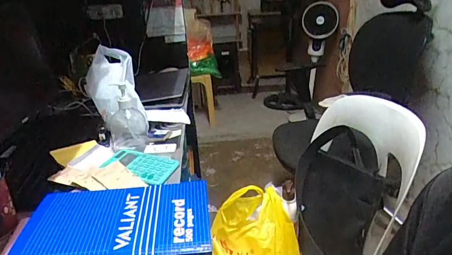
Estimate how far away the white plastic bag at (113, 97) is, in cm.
89.6
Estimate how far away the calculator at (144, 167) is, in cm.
75.7
